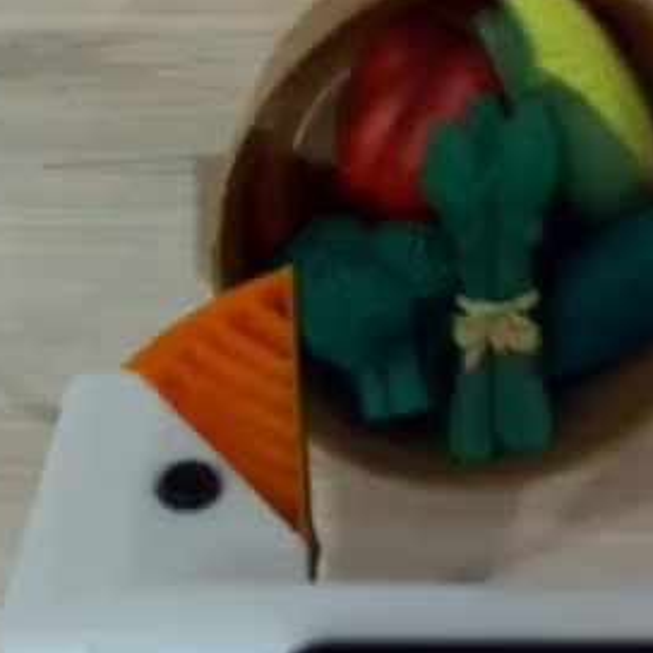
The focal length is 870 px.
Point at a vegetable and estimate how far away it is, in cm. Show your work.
Position in the image: (421, 68)
Opposite edges: (358, 196), (455, 28)
Size in pixels = √((455 − 358)² + (196 − 28)²) = 194 px
Real size ≈ 5.3 cm
Distance = focal length × real size ÷ size in pixels = 870 × 5.3 ÷ 194 = 23.8 cm
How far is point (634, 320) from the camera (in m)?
0.222
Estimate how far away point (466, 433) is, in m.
0.231
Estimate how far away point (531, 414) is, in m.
0.228
